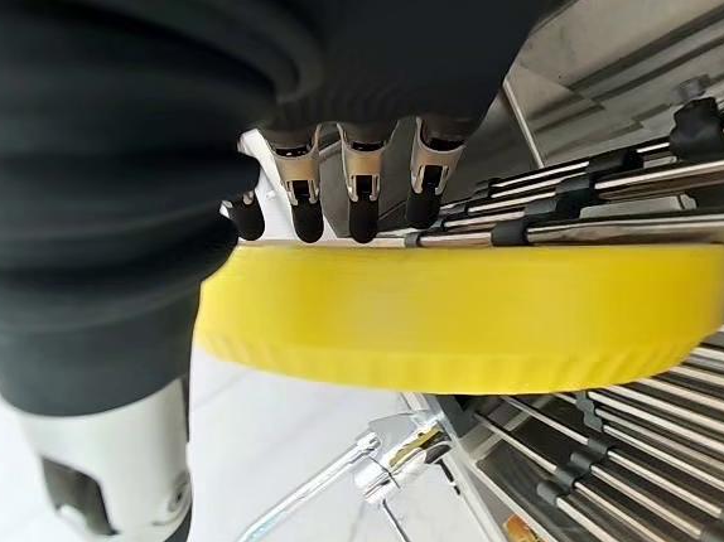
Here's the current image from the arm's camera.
The distance from the camera to the point at <622, 337> is 11.3 cm.
The camera's distance to the point at <275, 127> comes out to 10.2 cm.
A string stretched from the point at <664, 499> to the point at <245, 478> would measure 43.6 cm.
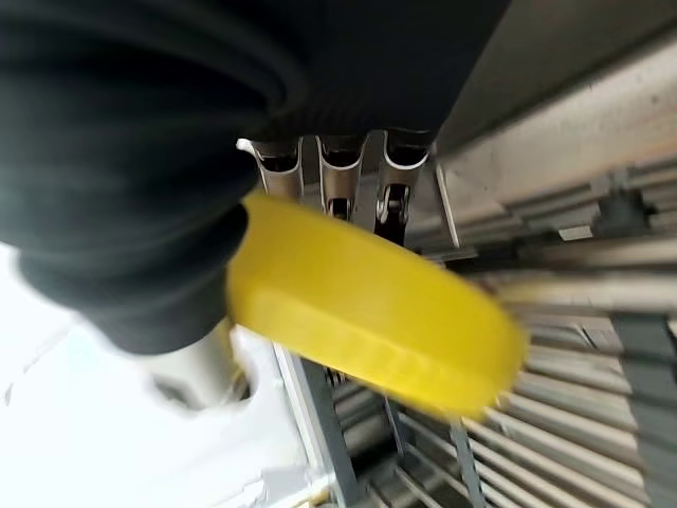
The distance from the camera to the point at <136, 412> is 39.3 cm.
The camera's distance to the point at <85, 477> comes out to 37.5 cm.
A string stretched from the point at <169, 464> to the point at <85, 477> would measure 8.8 cm.
